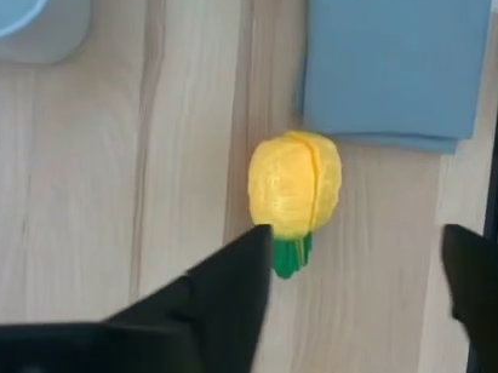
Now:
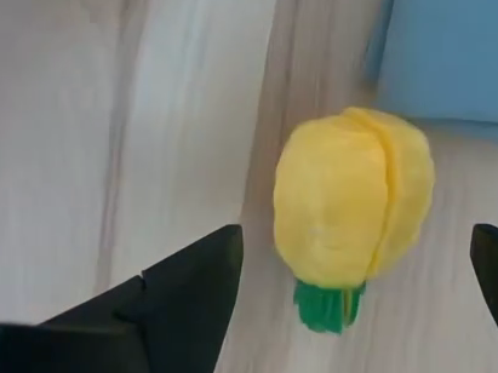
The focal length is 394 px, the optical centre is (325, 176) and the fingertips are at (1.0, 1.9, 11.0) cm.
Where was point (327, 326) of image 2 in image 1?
[291, 269]
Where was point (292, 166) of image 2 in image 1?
[258, 165]
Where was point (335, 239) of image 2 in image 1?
[287, 204]
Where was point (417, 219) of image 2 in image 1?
[334, 190]
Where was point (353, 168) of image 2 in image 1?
[293, 163]
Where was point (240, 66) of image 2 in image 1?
[217, 113]
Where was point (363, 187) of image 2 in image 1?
[300, 173]
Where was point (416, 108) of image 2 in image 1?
[328, 126]
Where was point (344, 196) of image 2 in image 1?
[290, 179]
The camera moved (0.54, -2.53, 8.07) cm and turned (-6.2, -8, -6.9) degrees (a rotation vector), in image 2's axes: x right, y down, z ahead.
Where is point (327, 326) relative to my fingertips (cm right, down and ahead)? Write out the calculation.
Match in image 1: (291, 269)
Lens distortion: small
With the camera's turn undone = (291, 269) rotated by (6.2, 8, 6.9) degrees = (338, 223)
Disparity in y = 223 - 326 = -103 px
Pixels from centre = 223 - 176 = 47 px
Depth = (focal length × move down - pixels from centre × move ahead) / disparity = (394 × (-2.53) - 47 × 8.07) / (-103) = (-996.82 - 379.29) / (-103) = -1376.11 / (-103) = 13.4 cm
Right of the camera = (x - centre x) × depth / focal length = (327 - 325) × 13.4 / 394 = 0.1 cm
Down from the camera = (y - centre y) × depth / focal length = (326 - 176) × 13.4 / 394 = 5.1 cm
Offset = (right, down, depth) - fingertips = (0.1, 5.1, 13.4) - (1.0, 1.9, 11.0) = (-0.9, 3.2, 2.4) cm
Between the fingers? no
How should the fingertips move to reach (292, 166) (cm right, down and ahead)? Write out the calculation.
Match in image 1: (258, 165)
Lens distortion: small
With the camera's turn undone = (258, 165) rotated by (6.2, 8, 6.9) degrees = (318, 118)
Disparity in y = 118 - 166 = -48 px
Pixels from centre = 118 - 176 = -58 px
Depth = (focal length × move down - pixels from centre × move ahead) / disparity = (394 × (-2.53) - (-58) × 8.07) / (-48) = (-996.82 - (-468.06)) / (-48) = -528.76 / (-48) = 11.0 cm
Right of the camera = (x - centre x) × depth / focal length = (292 - 325) × 11.0 / 394 = -0.9 cm
Down from the camera = (y - centre y) × depth / focal length = (166 - 176) × 11.0 / 394 = -0.3 cm
Offset = (right, down, depth) - fingertips = (-0.9, -0.3, 11.0) - (1.0, 1.9, 11.0) = (-1.9, -2.2, 0.0) cm
Between the fingers? no
